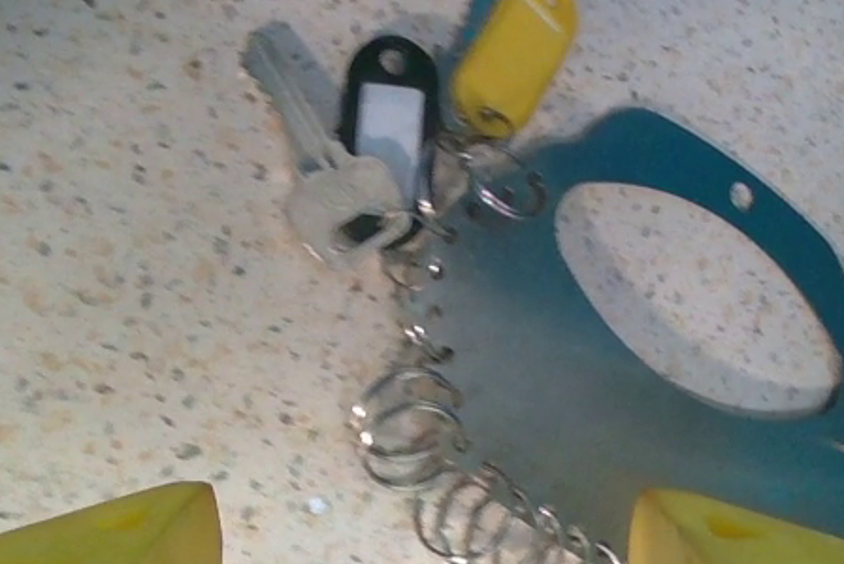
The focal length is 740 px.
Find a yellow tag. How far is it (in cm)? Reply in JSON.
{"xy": [517, 48], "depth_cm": 17.9}
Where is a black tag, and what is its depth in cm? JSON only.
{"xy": [385, 116], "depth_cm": 16.8}
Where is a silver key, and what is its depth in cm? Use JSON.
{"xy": [306, 155], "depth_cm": 16.0}
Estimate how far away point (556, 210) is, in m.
0.185
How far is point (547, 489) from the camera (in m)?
0.176
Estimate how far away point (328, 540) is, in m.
0.156
